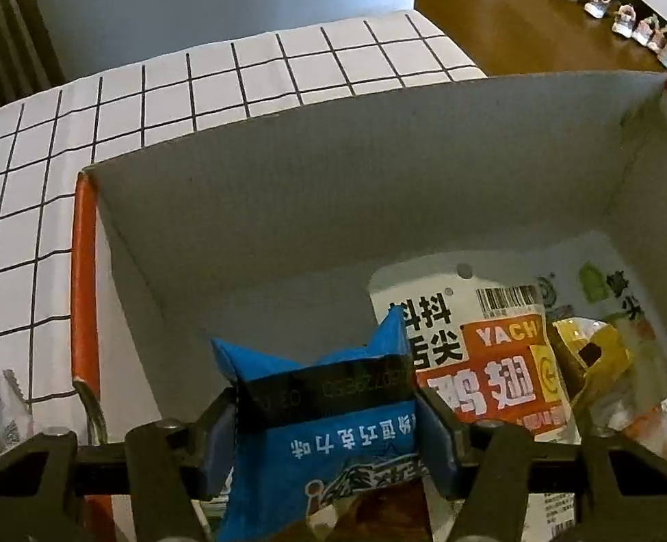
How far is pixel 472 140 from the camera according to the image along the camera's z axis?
217 millimetres

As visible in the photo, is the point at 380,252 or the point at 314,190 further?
the point at 380,252

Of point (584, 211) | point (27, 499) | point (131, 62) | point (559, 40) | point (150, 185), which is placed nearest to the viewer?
point (27, 499)

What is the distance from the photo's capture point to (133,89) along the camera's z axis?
0.37 meters

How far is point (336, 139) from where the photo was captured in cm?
20.0

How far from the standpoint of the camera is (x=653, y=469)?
0.07 m

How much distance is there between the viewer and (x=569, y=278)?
0.26 m

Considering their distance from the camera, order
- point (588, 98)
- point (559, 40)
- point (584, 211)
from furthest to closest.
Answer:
point (559, 40) → point (584, 211) → point (588, 98)

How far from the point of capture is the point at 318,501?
129 mm

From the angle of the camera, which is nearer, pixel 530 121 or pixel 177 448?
pixel 177 448

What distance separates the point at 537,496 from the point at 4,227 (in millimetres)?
349

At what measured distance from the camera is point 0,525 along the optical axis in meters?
0.06

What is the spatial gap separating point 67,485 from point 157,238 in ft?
0.51

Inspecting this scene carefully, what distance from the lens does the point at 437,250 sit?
27.3 centimetres

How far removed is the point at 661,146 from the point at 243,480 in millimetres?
247

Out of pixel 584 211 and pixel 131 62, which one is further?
pixel 131 62

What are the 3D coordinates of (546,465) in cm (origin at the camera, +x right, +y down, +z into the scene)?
(4.1, 3.7, 8.8)

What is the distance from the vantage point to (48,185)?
31.7 centimetres

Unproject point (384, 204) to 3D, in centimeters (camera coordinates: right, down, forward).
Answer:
(2.4, -3.1, 23.8)

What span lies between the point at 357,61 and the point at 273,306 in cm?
21.8

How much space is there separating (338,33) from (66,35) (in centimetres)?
80.9

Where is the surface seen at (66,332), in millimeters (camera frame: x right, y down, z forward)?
(-149, 34, 257)

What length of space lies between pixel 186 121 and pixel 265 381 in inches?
10.37
